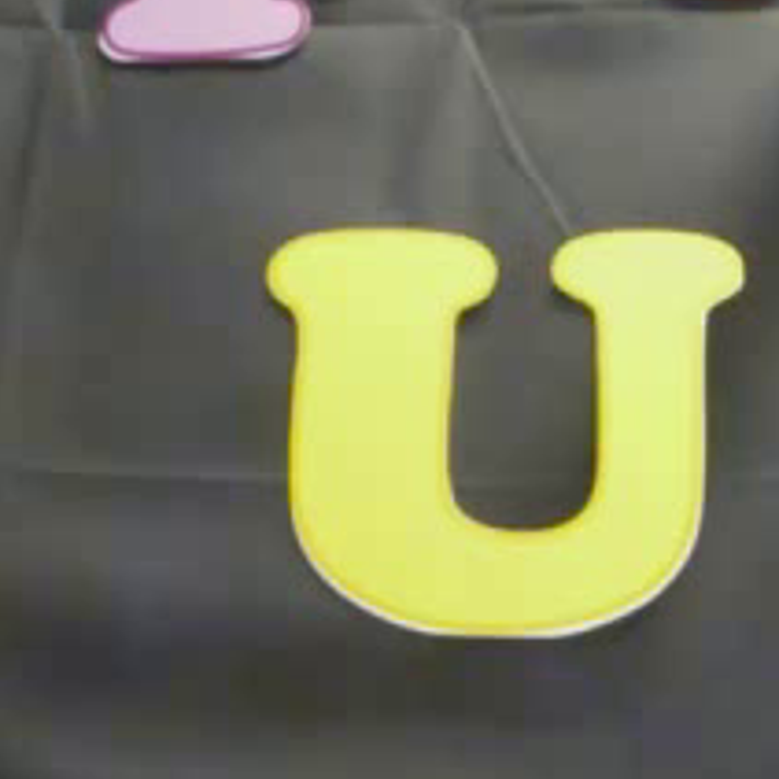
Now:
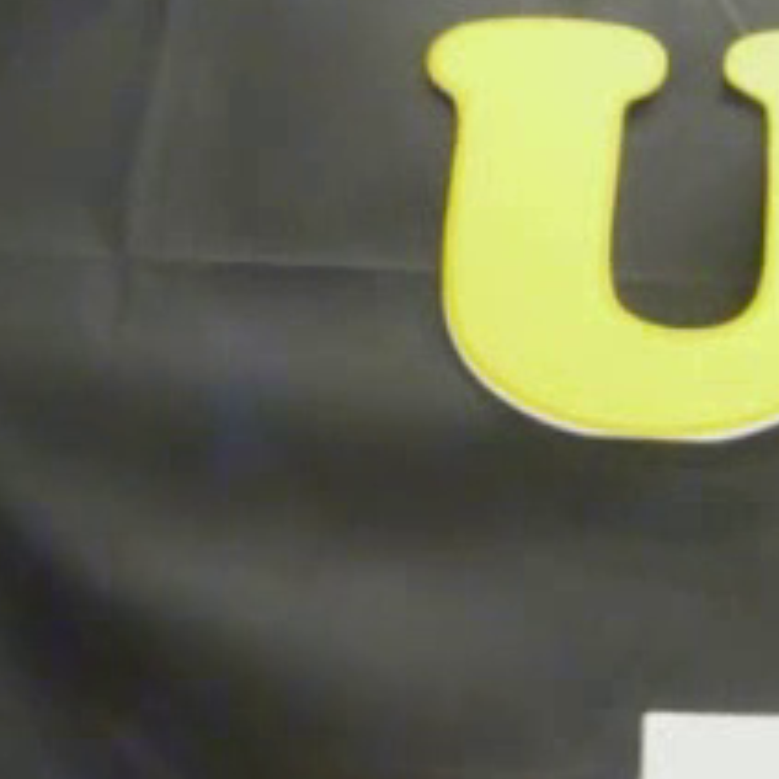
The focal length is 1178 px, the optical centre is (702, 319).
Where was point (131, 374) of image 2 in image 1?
[3, 577]
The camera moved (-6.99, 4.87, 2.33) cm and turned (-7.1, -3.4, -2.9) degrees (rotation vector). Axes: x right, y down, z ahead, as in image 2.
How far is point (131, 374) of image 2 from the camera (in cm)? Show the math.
Same point in image 1: (3, 577)
Lens distortion: too large to triangulate
Depth ≈ 73.6 cm
